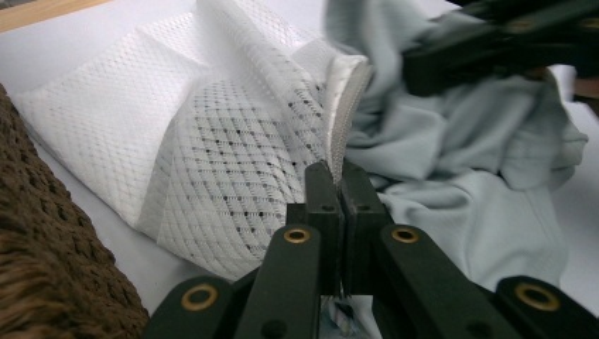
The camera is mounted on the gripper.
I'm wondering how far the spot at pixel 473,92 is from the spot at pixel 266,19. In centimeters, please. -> 25.8 centimeters
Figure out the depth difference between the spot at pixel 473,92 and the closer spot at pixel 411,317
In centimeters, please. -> 8.3 centimeters
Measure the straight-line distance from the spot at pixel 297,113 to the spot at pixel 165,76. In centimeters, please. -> 18.6 centimeters
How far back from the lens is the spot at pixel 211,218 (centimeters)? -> 14.3 centimeters
